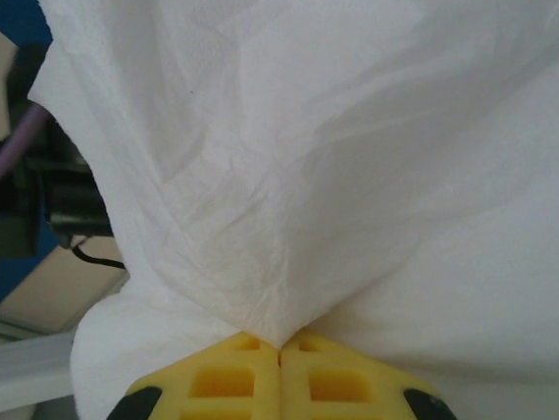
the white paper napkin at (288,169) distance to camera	8 cm.
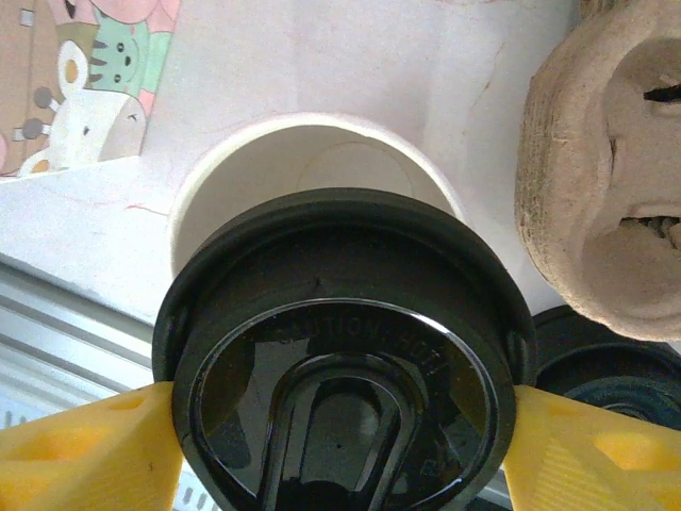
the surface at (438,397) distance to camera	9 cm.
